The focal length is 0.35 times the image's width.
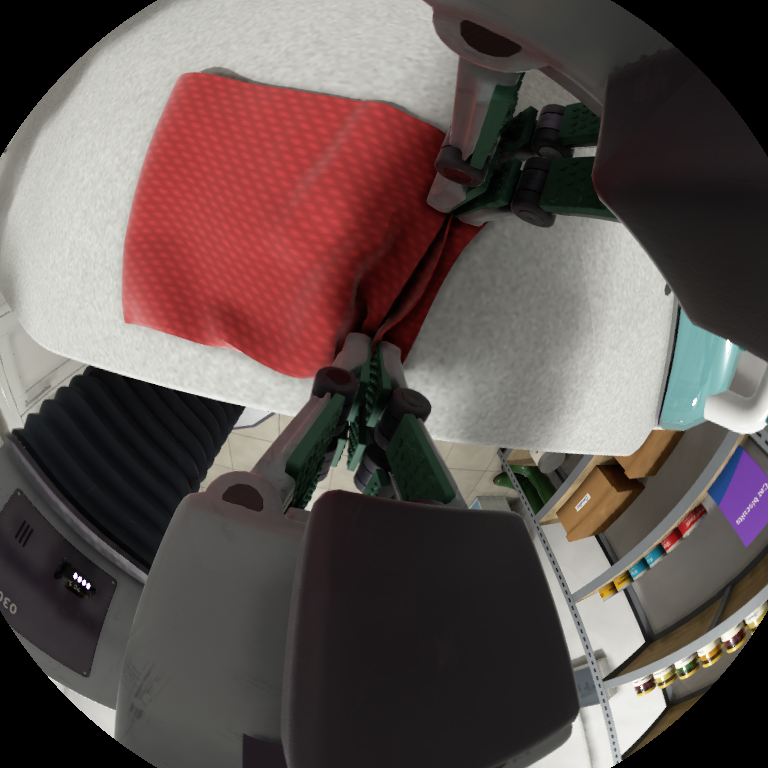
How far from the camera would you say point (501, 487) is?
160.0cm

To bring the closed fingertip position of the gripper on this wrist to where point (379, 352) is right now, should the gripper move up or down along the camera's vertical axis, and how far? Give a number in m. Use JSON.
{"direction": "up", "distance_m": 0.020}

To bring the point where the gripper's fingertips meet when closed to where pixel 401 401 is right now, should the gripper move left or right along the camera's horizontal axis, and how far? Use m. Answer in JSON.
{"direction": "right", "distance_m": 0.019}

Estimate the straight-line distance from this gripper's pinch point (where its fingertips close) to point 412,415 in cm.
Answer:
5.1

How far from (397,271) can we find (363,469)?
9.5 cm

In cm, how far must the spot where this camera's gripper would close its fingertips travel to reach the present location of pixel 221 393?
10.0

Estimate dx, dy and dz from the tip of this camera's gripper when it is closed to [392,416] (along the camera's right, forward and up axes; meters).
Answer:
(0.016, -0.040, -0.006)

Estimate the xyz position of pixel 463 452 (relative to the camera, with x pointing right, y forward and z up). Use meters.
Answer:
(0.437, 1.402, -0.376)

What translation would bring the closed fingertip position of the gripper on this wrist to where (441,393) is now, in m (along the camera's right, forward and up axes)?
(0.049, 0.033, -0.001)

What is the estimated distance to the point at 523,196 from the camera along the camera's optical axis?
0.06 metres

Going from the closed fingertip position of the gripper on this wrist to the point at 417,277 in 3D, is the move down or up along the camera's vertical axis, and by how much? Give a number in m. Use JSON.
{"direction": "up", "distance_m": 0.058}

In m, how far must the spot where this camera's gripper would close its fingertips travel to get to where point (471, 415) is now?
0.09

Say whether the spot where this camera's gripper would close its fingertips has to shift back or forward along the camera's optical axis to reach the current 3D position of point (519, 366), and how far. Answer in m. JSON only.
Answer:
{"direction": "forward", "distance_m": 0.027}

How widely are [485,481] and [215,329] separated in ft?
5.67

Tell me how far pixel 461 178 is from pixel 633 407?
28.3 centimetres

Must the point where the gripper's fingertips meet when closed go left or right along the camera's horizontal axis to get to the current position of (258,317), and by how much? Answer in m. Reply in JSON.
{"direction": "left", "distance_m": 0.054}

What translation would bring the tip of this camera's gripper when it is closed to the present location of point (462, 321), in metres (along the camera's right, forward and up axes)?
(0.057, 0.011, 0.041)

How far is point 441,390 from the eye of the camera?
0.549 feet

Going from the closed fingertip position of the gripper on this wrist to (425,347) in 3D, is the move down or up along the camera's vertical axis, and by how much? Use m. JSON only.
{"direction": "up", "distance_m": 0.026}

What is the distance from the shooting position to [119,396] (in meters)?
0.27
